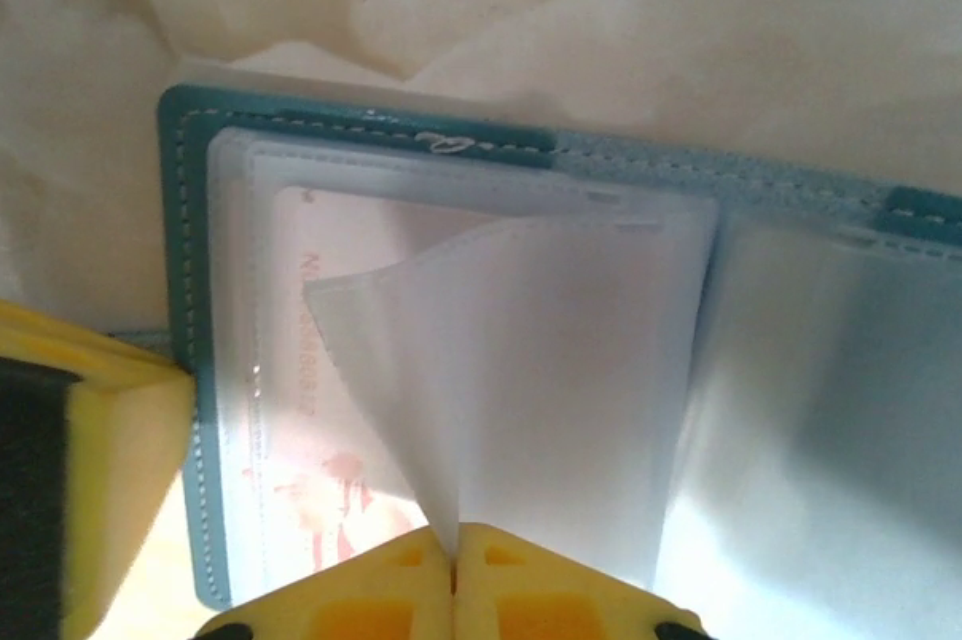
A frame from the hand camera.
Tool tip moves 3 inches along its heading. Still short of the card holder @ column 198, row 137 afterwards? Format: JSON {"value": false}
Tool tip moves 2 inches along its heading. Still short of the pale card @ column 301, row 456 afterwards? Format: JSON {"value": false}
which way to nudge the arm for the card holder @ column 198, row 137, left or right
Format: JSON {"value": "left"}
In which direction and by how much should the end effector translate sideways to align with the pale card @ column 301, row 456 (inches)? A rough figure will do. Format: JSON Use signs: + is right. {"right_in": -1}
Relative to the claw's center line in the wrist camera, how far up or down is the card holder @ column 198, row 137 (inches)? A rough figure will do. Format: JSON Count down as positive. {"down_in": -2}
